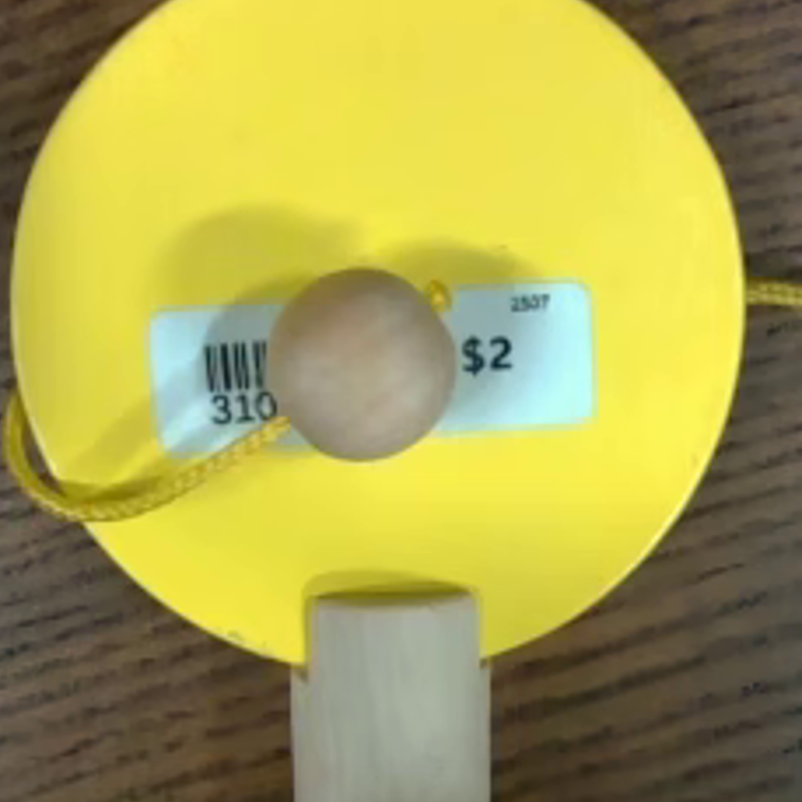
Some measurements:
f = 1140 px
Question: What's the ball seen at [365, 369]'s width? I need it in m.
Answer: About 0.012 m

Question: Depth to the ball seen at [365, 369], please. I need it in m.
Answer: About 0.069 m

